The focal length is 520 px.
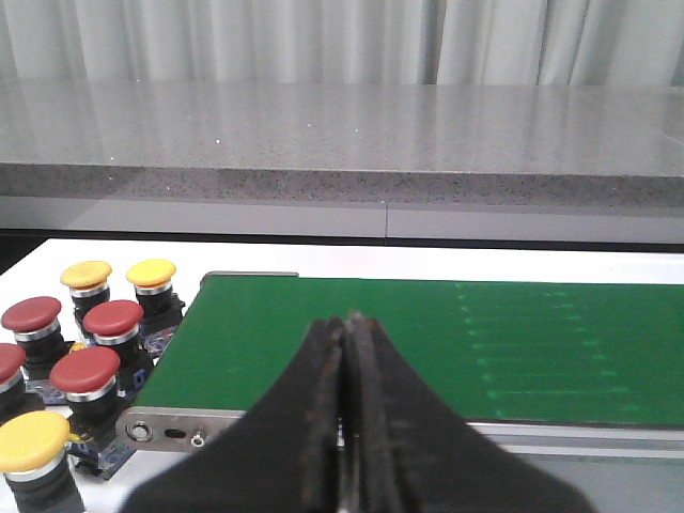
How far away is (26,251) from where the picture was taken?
66.5 centimetres

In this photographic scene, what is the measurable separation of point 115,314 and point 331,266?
0.869ft

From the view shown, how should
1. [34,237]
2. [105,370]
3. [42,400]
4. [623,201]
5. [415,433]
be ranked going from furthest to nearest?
[34,237] → [623,201] → [42,400] → [105,370] → [415,433]

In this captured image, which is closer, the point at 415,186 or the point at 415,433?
the point at 415,433

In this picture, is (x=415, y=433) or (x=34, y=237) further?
(x=34, y=237)

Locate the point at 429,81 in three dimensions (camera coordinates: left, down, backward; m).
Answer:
(-0.193, -0.339, -1.177)

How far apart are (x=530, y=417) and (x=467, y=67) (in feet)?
3.301

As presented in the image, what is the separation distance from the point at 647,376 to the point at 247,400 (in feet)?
0.770

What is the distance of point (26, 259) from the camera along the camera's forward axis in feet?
1.957

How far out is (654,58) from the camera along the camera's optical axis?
3.753ft

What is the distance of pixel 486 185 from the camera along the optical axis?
0.581 m

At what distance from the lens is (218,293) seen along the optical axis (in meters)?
0.404

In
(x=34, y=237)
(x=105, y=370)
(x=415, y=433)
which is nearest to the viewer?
(x=415, y=433)

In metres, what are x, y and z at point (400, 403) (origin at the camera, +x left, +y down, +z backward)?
(-0.009, 0.025, -0.079)

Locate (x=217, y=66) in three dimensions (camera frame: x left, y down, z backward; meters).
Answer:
(0.260, -0.345, -1.093)

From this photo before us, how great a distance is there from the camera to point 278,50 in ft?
3.427

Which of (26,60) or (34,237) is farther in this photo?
(26,60)

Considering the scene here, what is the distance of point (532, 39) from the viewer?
110.6 centimetres

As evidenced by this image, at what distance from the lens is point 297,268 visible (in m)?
0.581

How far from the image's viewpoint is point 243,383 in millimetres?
311

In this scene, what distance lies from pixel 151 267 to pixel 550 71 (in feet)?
3.306

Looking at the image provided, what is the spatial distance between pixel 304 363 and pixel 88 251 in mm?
596
